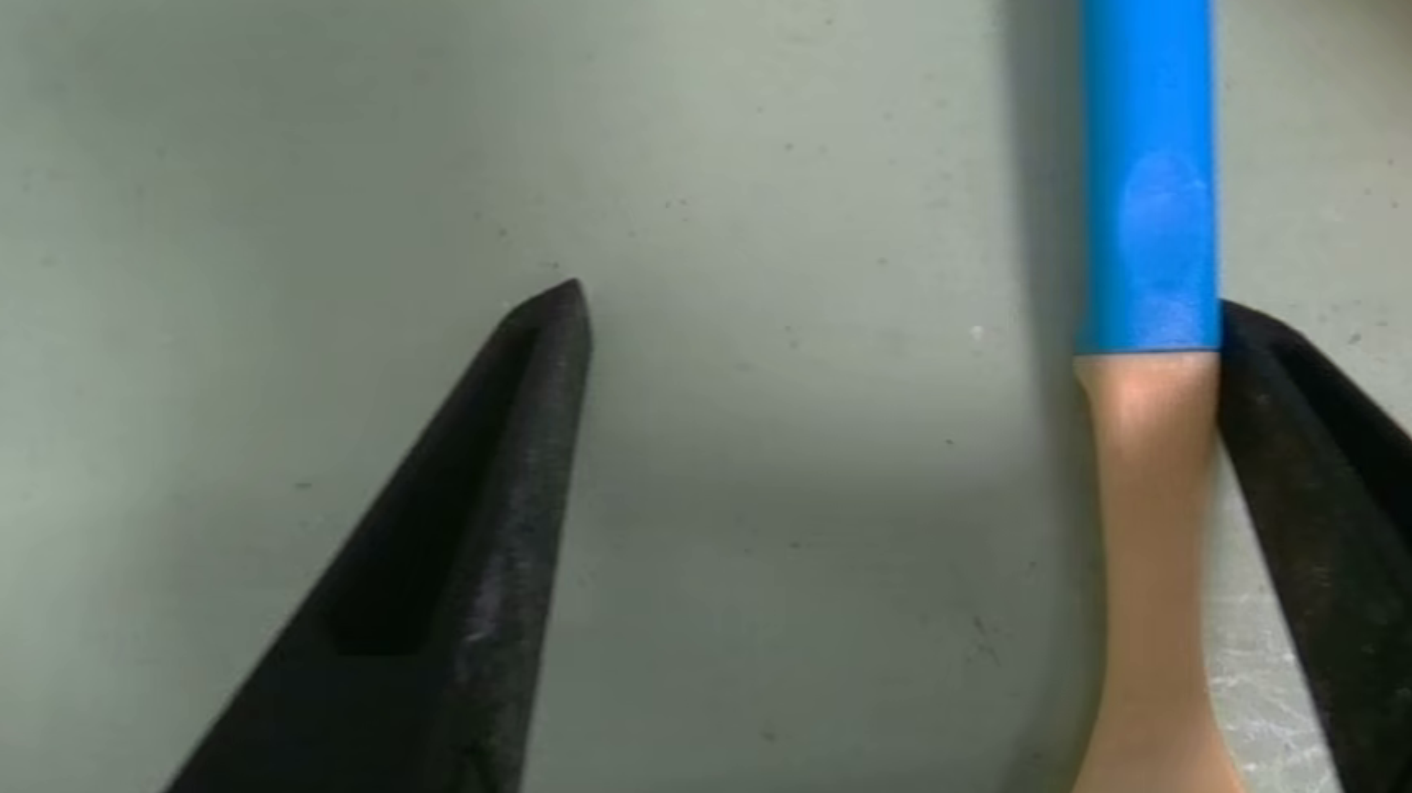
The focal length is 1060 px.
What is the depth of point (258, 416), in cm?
12.0
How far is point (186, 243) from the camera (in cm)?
12.1
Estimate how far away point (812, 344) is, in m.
0.121
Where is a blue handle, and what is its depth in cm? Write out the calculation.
Position in the image: (1145, 187)
Opposite edges: (1082, 64), (1214, 63)
Size in the image = sqrt((1214 - 1082)^2 + (64 - 63)^2) = 132 px
Physical size: about 1.3 cm
Depth = focal length * physical size / size in the image = 1060 * 1.3 / 132 = 10.4 cm
